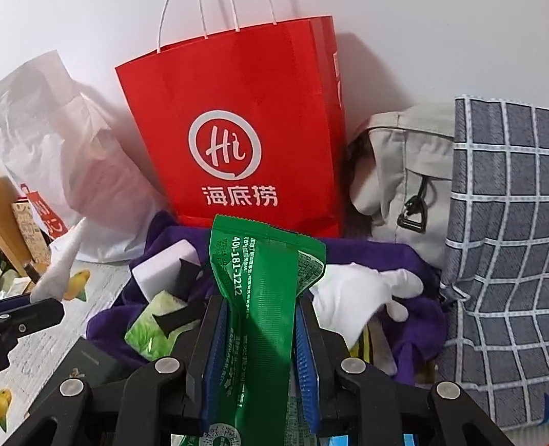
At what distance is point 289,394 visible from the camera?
0.316 ft

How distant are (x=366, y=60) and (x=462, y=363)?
0.350m

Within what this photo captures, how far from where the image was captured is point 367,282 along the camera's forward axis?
0.817ft

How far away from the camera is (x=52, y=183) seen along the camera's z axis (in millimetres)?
323

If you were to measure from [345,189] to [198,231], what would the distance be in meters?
0.200

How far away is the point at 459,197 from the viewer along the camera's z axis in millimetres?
237

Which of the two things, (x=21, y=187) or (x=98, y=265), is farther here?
(x=98, y=265)

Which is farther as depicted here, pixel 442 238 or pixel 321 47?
pixel 442 238

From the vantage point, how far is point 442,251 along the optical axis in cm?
31.6

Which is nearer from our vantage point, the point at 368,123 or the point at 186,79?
the point at 186,79

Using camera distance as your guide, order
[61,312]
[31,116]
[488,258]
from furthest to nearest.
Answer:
[31,116] > [488,258] > [61,312]

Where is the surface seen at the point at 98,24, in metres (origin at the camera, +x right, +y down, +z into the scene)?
(-0.276, -0.318, 0.372)

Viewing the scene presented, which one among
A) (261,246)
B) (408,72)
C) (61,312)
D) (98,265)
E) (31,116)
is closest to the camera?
(261,246)

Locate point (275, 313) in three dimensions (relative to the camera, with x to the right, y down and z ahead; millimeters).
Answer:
(0, 32, 110)

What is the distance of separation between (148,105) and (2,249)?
0.876 m

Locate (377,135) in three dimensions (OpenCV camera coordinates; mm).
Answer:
(107, -91, 308)

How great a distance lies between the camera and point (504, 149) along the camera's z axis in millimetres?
213

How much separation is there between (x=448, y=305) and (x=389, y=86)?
26.9 centimetres

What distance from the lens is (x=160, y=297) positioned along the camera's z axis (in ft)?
1.055

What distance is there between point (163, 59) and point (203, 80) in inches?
2.02

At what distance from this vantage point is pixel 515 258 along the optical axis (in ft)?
0.779

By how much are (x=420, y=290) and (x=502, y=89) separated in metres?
0.290

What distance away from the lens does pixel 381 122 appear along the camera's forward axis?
298 mm
